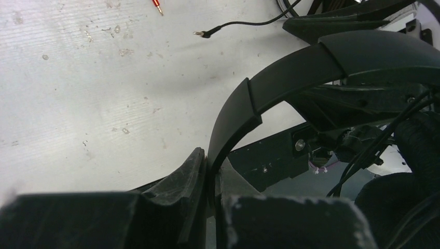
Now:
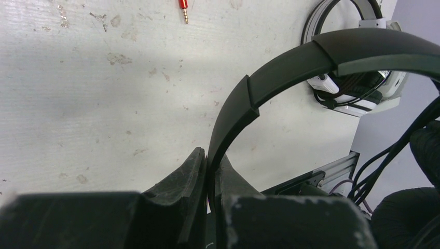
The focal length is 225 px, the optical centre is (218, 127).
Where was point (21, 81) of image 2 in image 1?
[79, 78]
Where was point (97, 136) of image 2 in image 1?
[127, 103]
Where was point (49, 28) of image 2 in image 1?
[84, 45]
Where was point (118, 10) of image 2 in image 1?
[116, 22]
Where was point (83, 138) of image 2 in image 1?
[119, 106]
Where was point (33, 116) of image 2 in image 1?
[89, 97]
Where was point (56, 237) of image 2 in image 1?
on the gripper
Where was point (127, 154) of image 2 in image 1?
[149, 113]
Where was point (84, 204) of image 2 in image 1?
on the gripper
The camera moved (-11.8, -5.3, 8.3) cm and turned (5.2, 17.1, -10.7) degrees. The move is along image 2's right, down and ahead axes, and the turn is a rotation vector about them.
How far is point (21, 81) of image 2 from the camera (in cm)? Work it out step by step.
Same point in image 1: (79, 78)
Lens distortion: small
Without the rotation = (79, 78) rotated by (-5.2, -17.1, 10.7) degrees = (-19, 50)
Disparity in x = -19 − 21 = -40 px
Pixels from centre = -19 − 218 = -237 px
Depth = (focal length × move right − pixels from centre × move ahead) ÷ disparity = (225 × (-11.8) − (-237) × 8.3) ÷ (-40) = (-2655 − (-1967.1)) ÷ (-40) = -687.9 ÷ (-40) = 17.2 cm
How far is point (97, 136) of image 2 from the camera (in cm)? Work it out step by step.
Same point in image 1: (127, 103)
Lens distortion: small
Without the rotation = (127, 103) rotated by (-5.2, -17.1, 10.7) degrees = (43, 95)
Disparity in x = 43 − 97 = -54 px
Pixels from centre = 43 − 218 = -175 px
Depth = (focal length × move right − pixels from centre × move ahead) ÷ disparity = (225 × (-11.8) − (-175) × 8.3) ÷ (-54) = (-2655 − (-1452.5)) ÷ (-54) = -1202.5 ÷ (-54) = 22.3 cm
